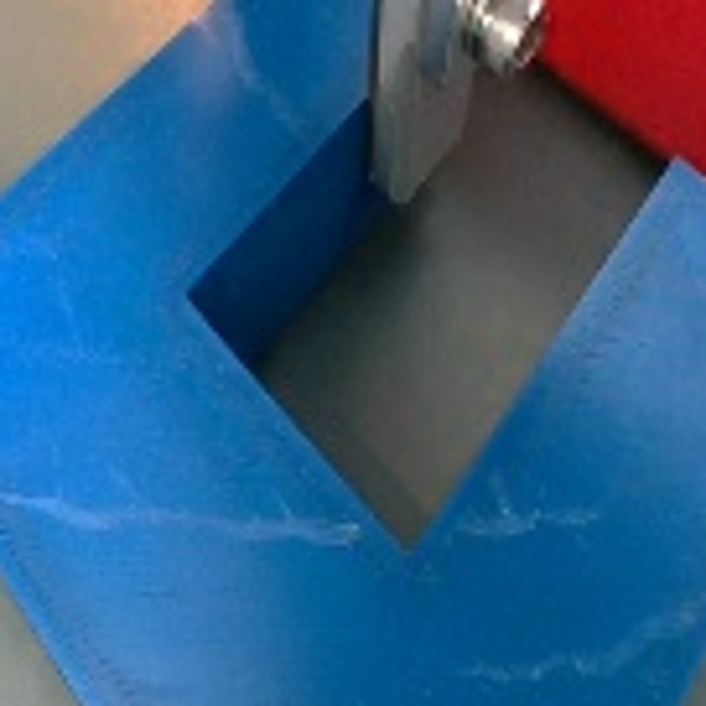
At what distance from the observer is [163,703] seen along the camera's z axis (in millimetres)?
97

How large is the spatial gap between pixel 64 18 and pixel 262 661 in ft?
0.40

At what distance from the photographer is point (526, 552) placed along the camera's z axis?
0.348 feet

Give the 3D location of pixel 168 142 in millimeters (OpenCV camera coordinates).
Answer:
(-30, -26, 129)

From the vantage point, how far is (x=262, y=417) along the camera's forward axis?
11.0 cm

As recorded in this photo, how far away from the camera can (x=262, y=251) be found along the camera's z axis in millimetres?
130

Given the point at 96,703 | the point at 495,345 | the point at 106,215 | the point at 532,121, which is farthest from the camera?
the point at 532,121

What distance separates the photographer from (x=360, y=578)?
10.3 cm

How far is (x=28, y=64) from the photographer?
165mm

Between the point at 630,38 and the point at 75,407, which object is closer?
the point at 75,407

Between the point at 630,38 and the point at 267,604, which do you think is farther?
the point at 630,38

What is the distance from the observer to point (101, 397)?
4.36 inches

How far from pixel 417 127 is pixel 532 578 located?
0.06m

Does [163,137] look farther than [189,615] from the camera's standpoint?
Yes

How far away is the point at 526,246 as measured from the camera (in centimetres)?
15.4

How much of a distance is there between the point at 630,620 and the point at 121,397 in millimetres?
69

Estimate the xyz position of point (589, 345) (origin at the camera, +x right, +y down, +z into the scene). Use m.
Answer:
(0.033, -0.001, 0.118)

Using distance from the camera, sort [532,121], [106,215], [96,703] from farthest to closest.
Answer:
1. [532,121]
2. [106,215]
3. [96,703]

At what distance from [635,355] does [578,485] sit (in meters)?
0.02

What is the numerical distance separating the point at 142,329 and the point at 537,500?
2.23 inches

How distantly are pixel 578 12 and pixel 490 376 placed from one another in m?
0.06

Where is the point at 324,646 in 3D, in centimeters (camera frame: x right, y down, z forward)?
(-0.4, 2.6, 10.0)

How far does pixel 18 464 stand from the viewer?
0.11 metres
